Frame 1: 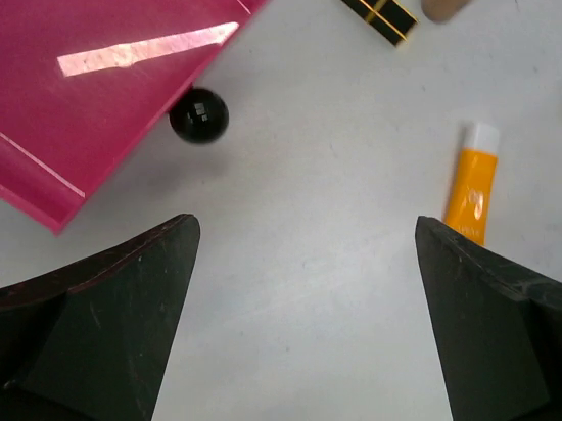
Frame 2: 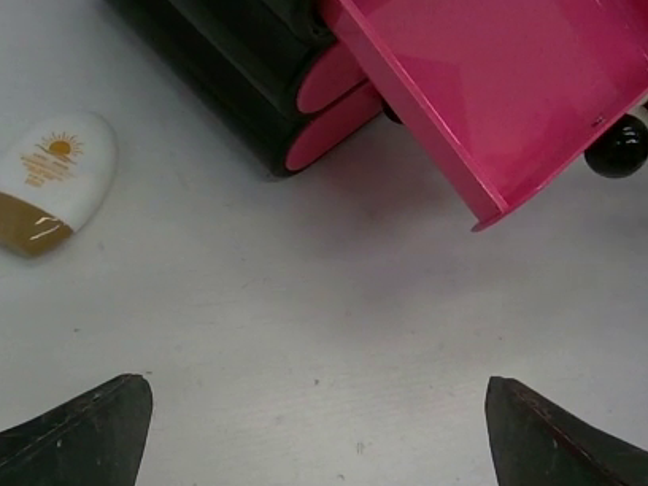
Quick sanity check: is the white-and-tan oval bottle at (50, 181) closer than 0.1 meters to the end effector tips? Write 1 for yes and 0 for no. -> 0
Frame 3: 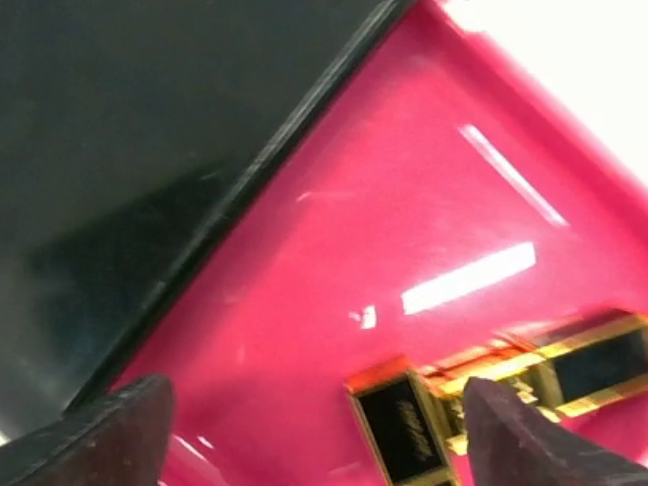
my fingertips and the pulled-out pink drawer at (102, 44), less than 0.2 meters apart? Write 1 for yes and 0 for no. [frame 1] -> 1
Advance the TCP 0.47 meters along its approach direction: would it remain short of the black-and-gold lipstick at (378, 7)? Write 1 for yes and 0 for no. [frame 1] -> 0
